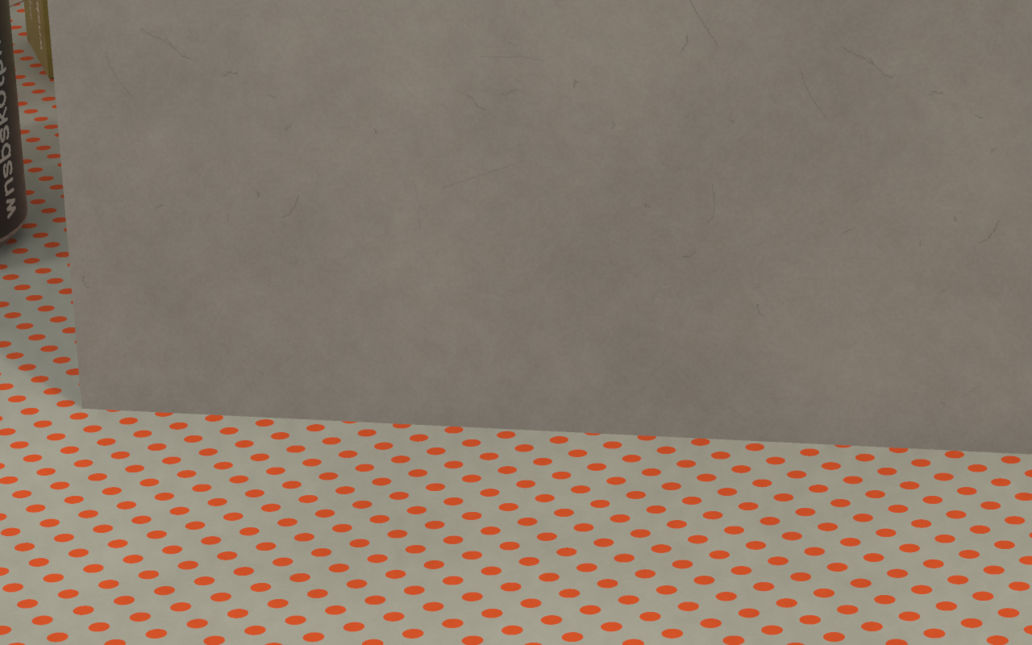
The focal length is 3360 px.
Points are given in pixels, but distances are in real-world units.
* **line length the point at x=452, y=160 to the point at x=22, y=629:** 5.5 inches
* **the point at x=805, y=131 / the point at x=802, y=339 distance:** 1.8 inches
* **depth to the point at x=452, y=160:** 27.9 inches
